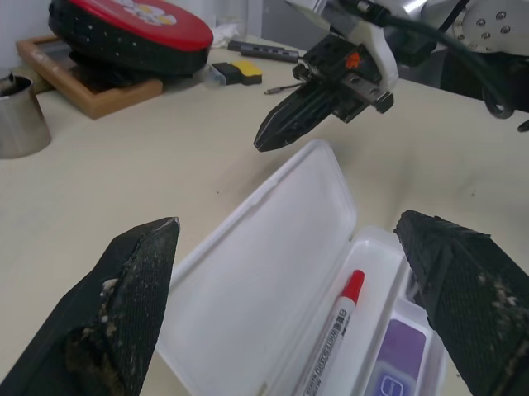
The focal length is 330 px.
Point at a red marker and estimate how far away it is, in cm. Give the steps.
Position in the image: (315, 383)
Edges: (322, 330), (342, 340)
Size in pixels = √((342 − 322)² + (340 − 330)²) = 22 px
Real size ≈ 1.4 cm
Depth = focal length × real size / size in pixels = 330 × 1.4 / 22 = 21.0 cm
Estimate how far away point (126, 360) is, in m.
0.063
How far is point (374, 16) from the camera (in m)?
0.213
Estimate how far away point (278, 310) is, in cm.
21.0
